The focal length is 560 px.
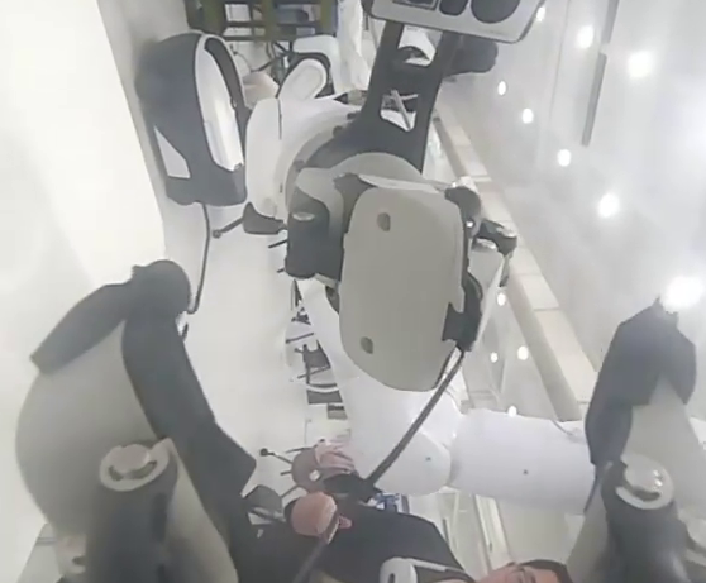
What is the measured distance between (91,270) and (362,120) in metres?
0.338

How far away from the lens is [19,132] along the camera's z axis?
431 mm

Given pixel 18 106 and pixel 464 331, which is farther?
pixel 18 106

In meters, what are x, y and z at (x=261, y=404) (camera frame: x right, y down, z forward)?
(-0.651, 0.859, 4.190)

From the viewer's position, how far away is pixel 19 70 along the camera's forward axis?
1.440 feet

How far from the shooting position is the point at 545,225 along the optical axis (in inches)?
257.64

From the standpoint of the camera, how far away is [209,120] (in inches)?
98.39

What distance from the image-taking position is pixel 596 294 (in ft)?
19.096

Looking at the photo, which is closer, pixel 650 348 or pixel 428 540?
pixel 650 348

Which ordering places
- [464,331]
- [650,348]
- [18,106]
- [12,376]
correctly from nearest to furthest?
[650,348] < [464,331] < [12,376] < [18,106]

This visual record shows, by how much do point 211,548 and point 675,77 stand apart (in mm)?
6020

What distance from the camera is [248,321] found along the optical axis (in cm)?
405.8

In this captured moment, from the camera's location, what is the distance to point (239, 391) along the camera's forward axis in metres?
3.781

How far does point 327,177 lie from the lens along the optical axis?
0.214m

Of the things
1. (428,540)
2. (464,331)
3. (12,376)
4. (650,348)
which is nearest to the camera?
(650,348)

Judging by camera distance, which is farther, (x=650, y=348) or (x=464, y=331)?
(x=464, y=331)

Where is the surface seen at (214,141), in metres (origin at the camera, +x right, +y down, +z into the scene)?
(-0.572, -0.623, 2.532)

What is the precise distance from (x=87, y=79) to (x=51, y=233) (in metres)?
0.165

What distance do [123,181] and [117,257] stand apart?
0.083 meters

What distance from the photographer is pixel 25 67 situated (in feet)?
1.471

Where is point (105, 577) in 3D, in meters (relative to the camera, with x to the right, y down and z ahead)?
(-0.030, 0.035, 0.070)

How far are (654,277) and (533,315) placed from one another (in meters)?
1.266

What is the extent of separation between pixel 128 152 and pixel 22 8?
17.9 centimetres
